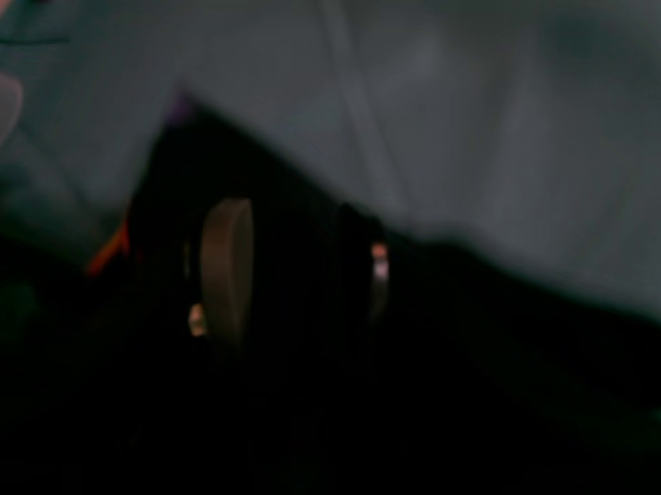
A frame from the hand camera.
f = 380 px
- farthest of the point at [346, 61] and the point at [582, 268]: point at [346, 61]
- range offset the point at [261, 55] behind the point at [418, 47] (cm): 3.4
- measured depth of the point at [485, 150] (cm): 16.3
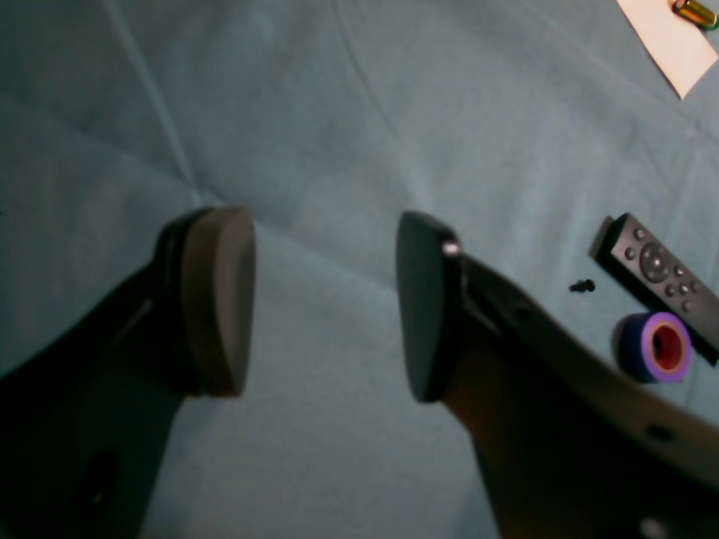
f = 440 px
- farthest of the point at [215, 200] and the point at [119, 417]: point at [215, 200]
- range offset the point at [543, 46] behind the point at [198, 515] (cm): 12.9
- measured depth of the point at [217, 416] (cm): 22.1
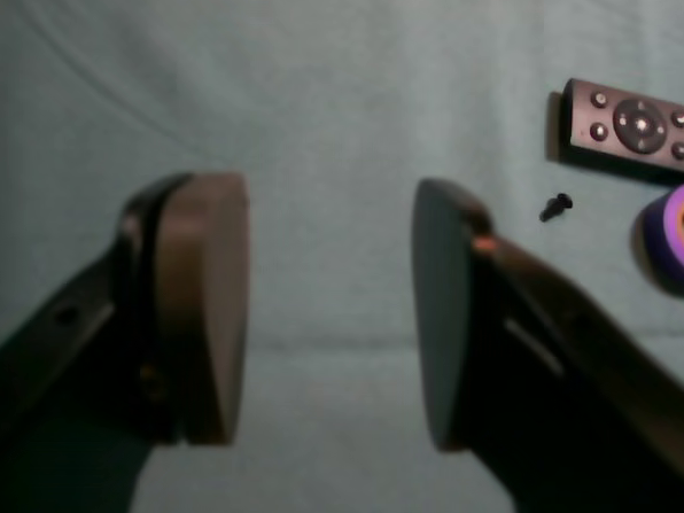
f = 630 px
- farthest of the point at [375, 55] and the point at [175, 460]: point at [375, 55]
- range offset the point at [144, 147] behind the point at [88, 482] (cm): 19.3
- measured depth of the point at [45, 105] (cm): 26.2
